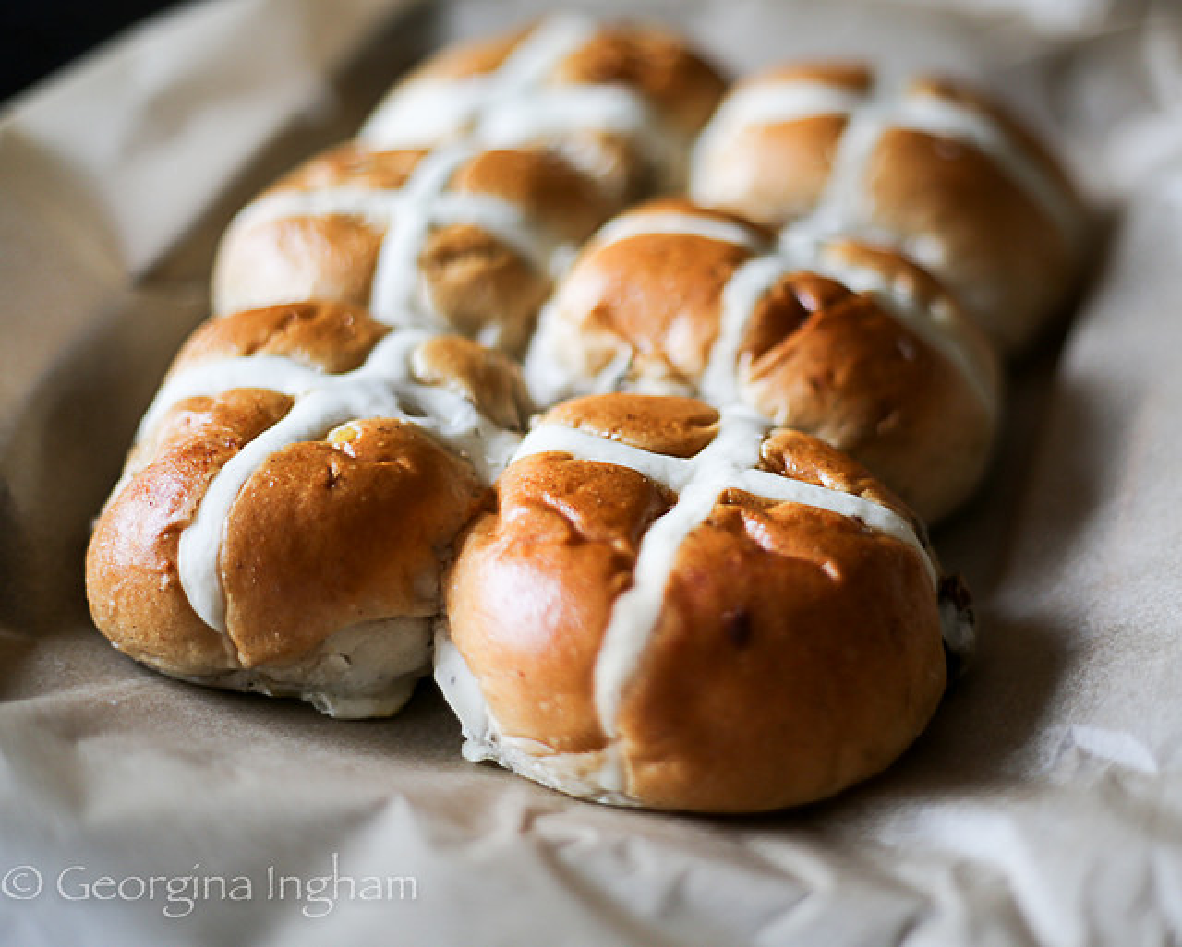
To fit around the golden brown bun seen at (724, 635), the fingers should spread 80 millimeters.
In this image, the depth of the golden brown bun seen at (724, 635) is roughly 291 millimeters.
